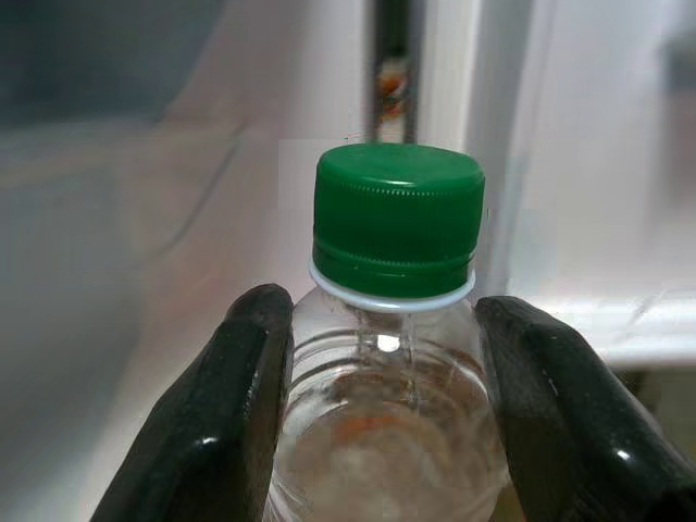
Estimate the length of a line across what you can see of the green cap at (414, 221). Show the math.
Real span ≈ 2.8 cm
Edges: (314, 216), (480, 225)
Span in the image = √((480 − 314)² + (225 − 216)²) = 166 px
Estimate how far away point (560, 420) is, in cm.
6.3
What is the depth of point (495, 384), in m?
0.086
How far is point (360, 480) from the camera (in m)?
0.101
